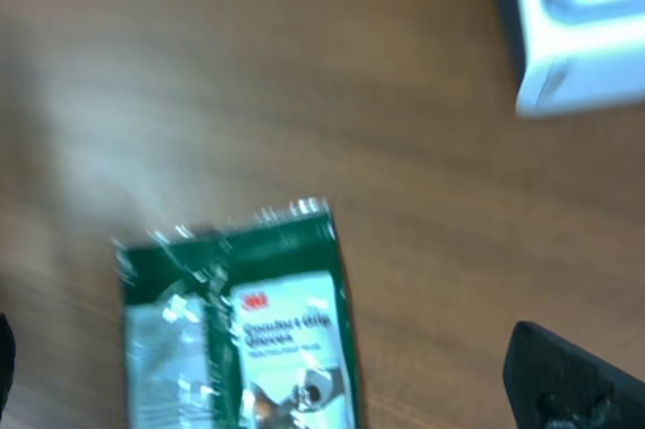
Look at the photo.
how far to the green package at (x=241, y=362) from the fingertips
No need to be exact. 21 centimeters
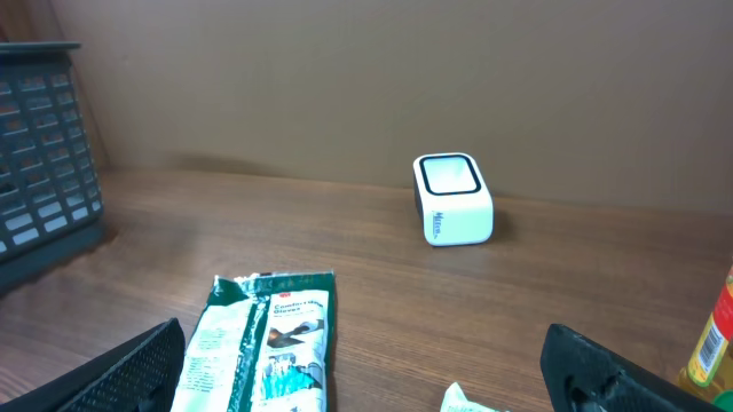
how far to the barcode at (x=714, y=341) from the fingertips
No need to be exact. 27 centimeters
